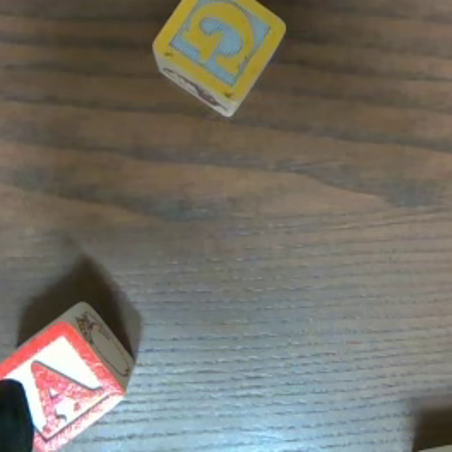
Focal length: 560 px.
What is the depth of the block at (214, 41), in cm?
16.4
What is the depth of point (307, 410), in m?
0.206
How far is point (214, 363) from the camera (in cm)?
19.9
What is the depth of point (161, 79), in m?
0.193
